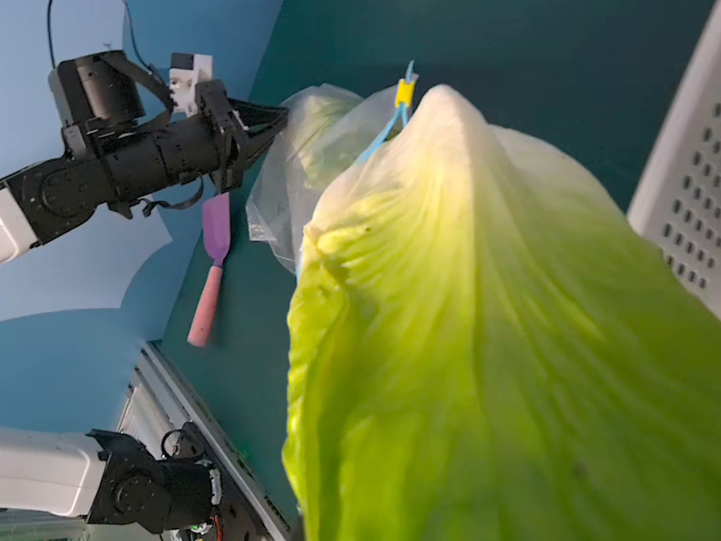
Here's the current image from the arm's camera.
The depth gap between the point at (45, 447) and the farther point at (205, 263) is 0.339 m.
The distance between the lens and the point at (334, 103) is 0.497 m.
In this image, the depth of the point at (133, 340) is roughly 0.768 m.
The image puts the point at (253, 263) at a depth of 0.625 m.
